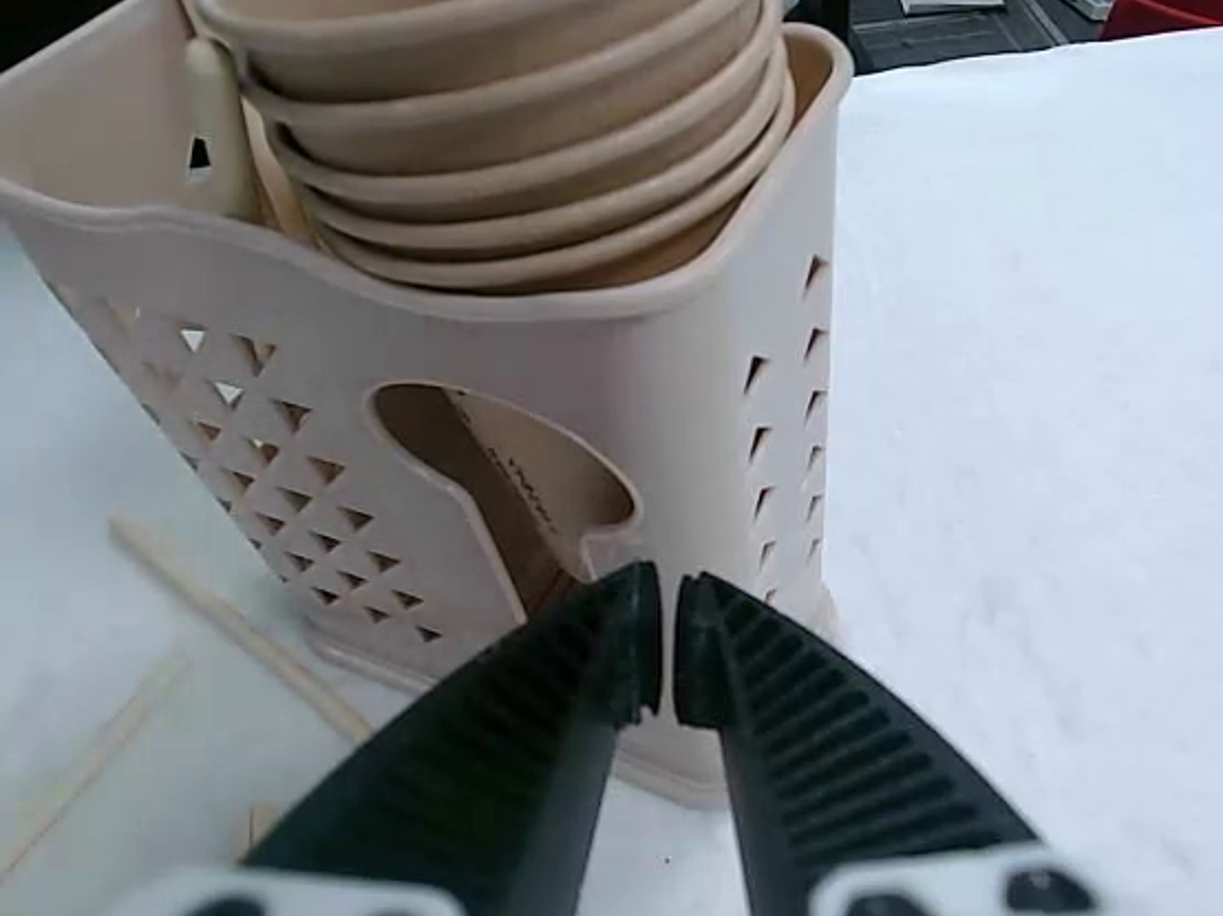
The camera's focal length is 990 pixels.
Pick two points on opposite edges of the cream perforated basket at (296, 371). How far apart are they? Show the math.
Physical span ≈ 14.2 cm
Edge pixels: (82, 328), (825, 355)
Apparent span = √((825 - 82)² + (355 - 328)²) = 743 px
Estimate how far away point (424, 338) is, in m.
0.14
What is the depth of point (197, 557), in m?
0.32
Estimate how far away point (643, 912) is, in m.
0.23
